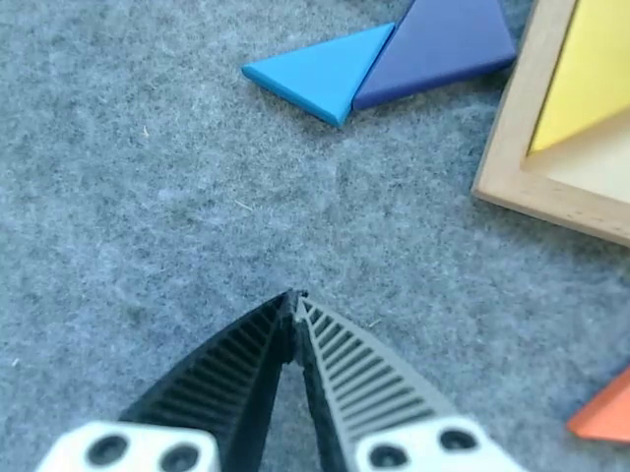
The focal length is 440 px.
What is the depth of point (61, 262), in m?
0.143
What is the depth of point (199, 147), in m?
0.139
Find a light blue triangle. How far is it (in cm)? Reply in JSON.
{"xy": [320, 73], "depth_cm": 12.7}
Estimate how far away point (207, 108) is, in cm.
13.9
